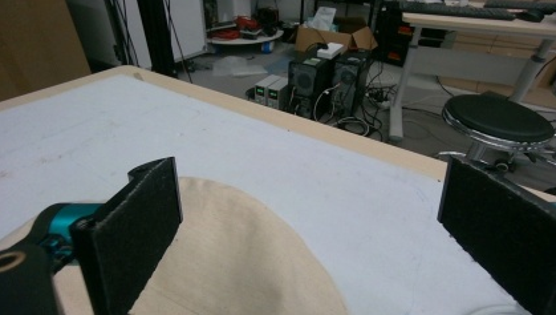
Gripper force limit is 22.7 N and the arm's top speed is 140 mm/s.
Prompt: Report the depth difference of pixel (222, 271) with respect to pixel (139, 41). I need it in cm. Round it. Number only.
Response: -172

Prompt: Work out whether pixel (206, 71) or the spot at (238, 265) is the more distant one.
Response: pixel (206, 71)

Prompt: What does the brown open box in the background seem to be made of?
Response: It seems to be made of cardboard.

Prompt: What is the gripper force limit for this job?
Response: 22.7 N

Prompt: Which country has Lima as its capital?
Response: Peru

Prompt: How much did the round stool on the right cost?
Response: Can't tell from the photo

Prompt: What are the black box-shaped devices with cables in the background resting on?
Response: The floor

